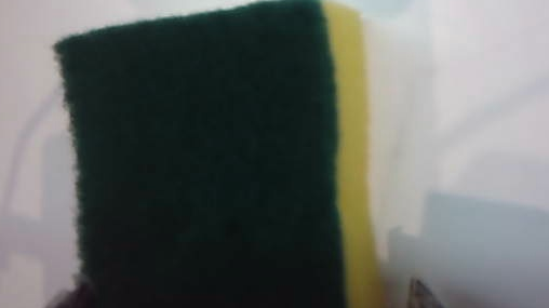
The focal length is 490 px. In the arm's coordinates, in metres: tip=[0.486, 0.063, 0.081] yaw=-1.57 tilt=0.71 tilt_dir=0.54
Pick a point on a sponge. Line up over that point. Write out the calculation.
Sponge: at (206, 182)
Spot straight below the gripper: (290, 261)
Offset right in the image ≈ -0.019 m
Offset up in the image ≈ 0.017 m
Image right, in the arm's axes = (cos(yaw), sin(yaw)) = (cos(-1.57), sin(-1.57)) = (0.001, -1.000)
Image up, in the arm's axes = (-sin(yaw), cos(yaw)) = (1.000, 0.001)
Move = offset right * image right + offset up * image up = -0.019 * (0.001, -1.000) + 0.017 * (1.000, 0.001) = (0.017, 0.019) m
New position = tip + move = (0.486, 0.063) + (0.017, 0.019) = (0.503, 0.082) m
Distance to move = sqrt(0.017^2 + 0.019^2) = 0.025 m
Already lined up (within 0.02 m)? 0.025 >= 0.02, so no
